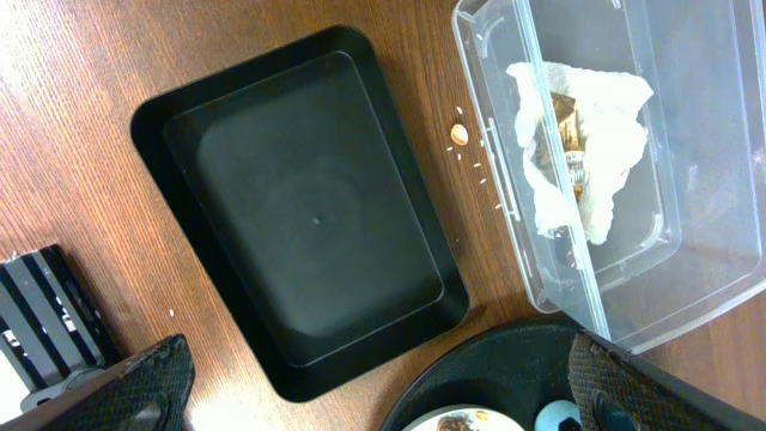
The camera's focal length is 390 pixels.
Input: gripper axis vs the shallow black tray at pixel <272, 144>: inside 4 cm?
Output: no
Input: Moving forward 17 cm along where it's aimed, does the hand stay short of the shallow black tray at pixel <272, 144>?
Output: yes
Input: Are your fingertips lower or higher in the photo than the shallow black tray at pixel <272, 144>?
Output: lower
